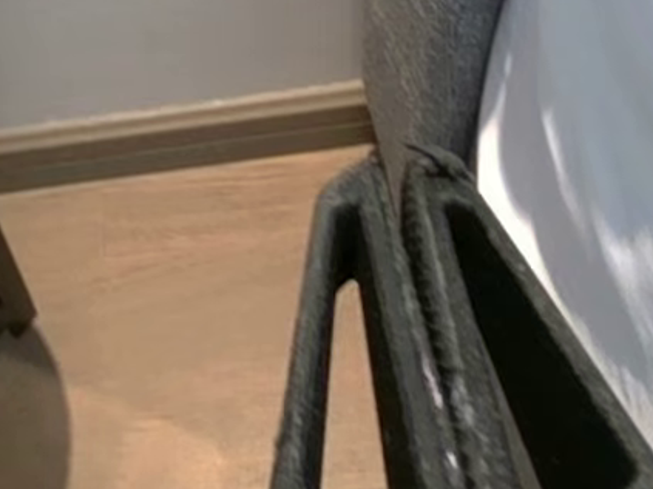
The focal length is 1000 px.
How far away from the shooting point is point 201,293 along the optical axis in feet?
2.928

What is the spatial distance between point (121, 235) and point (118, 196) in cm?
5.0

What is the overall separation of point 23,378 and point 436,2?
1.632 ft

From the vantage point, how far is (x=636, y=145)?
1.015 feet

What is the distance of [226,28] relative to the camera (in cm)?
84.6

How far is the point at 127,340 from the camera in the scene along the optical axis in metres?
0.862

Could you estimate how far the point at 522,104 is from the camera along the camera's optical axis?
1.458ft

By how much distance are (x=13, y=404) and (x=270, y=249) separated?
26.7 centimetres

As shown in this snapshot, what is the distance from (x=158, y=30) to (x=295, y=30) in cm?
11.9

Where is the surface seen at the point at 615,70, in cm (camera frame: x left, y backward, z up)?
(-9.0, -31.8, 5.5)

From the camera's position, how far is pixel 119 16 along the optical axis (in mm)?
820

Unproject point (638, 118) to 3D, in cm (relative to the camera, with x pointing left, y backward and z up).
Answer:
(-9.3, -30.6, 3.9)

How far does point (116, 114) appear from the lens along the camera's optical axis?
0.922 metres

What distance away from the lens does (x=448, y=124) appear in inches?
24.33

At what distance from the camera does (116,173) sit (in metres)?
0.973

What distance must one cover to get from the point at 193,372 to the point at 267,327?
74 millimetres

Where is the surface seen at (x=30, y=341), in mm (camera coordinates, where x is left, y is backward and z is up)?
(262, -859, -85)
